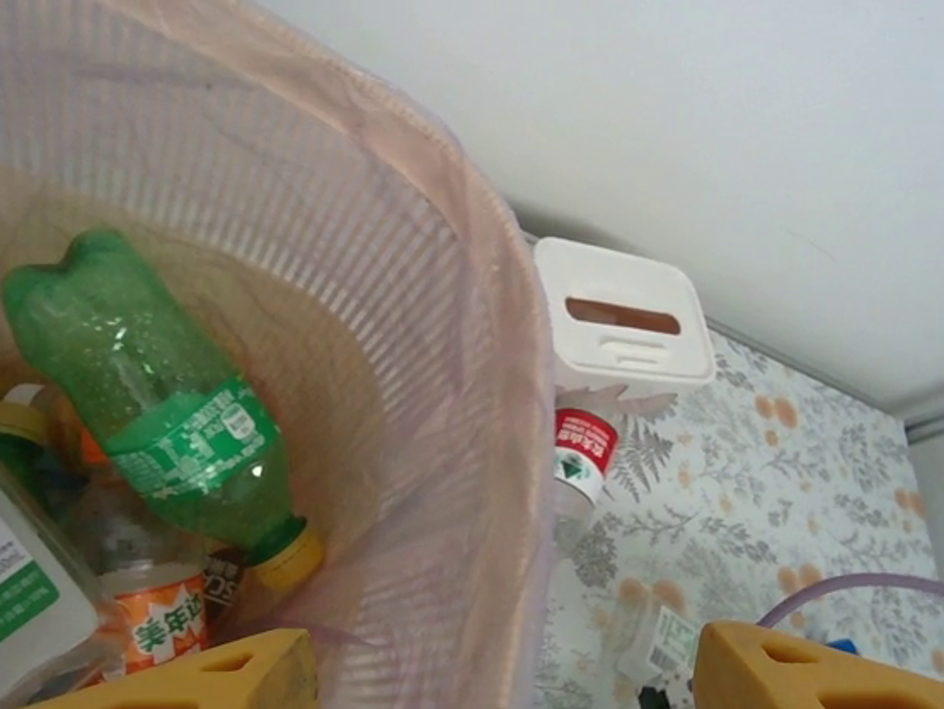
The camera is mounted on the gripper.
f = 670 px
> Which is farther from the fingertips of the gripper in this image, the pinkish bin at (440, 443) or the green bottle at (150, 409)?
the green bottle
> When the green bottle at (150, 409) is moved to the red-labelled bottle at (581, 461), does it go right or left in the photo?
right
> The red-labelled bottle at (581, 461) is where the green bottle at (150, 409) needs to go. Does it have to move closer to the camera or farther from the camera?
farther
